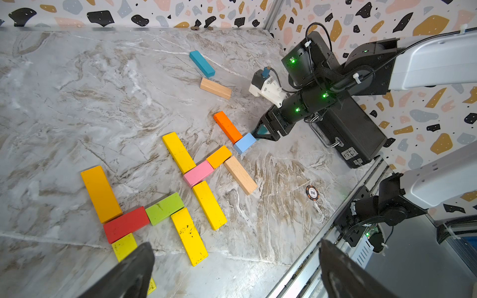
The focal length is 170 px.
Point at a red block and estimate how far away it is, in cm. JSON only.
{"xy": [126, 224], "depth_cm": 27.0}
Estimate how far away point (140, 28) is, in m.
0.496
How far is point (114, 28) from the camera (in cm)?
46.0
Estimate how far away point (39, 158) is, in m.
0.279
